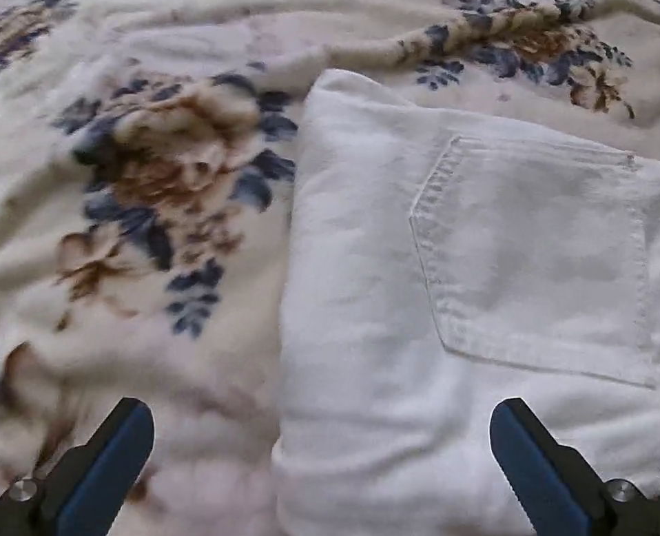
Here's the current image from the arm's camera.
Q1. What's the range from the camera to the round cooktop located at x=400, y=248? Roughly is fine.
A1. Not in this picture

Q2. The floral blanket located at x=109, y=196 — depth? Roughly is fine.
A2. Roughly 8 inches

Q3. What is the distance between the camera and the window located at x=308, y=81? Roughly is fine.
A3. Window not found

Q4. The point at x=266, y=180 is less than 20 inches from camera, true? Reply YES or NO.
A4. YES

